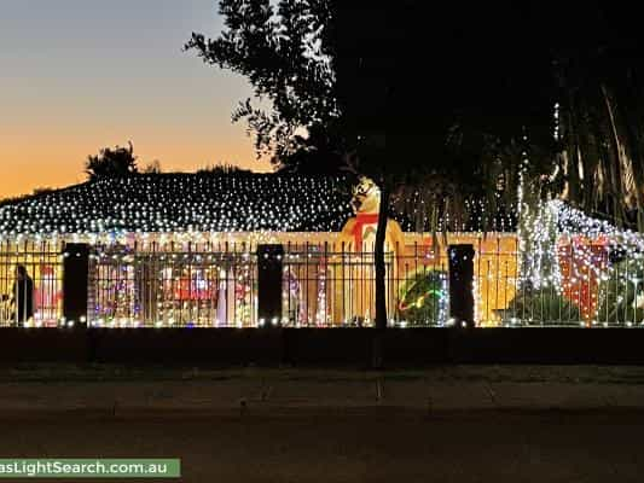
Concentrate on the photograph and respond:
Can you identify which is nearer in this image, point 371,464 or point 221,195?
point 371,464

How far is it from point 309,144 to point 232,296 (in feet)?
8.68

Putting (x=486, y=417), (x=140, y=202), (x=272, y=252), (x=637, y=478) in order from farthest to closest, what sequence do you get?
(x=140, y=202) → (x=272, y=252) → (x=486, y=417) → (x=637, y=478)

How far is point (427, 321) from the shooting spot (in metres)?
15.5

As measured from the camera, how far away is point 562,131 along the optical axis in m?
18.9

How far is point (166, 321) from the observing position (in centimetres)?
1559

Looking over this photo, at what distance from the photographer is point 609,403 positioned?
39.1 ft

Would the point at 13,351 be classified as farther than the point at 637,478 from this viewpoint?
Yes

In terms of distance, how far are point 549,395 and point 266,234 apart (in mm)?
12486

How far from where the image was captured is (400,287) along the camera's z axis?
15.5 m

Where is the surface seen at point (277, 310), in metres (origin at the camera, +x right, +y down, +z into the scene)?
(-0.63, 0.97, 15.21)

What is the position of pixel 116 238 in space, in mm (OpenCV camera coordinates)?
(-4344, -64, 23082)

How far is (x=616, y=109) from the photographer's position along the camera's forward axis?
1863cm

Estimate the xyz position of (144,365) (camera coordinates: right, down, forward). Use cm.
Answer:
(-246, 172, 1511)

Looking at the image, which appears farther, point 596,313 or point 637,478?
point 596,313

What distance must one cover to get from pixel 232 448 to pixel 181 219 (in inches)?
637

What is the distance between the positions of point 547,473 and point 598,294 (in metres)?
7.34

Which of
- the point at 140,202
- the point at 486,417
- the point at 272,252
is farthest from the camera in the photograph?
the point at 140,202

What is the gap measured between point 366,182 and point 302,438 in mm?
6679

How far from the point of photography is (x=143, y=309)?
15.6 meters

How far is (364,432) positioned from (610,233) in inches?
518

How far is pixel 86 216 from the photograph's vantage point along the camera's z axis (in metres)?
25.9

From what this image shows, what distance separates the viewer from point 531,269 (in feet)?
50.5
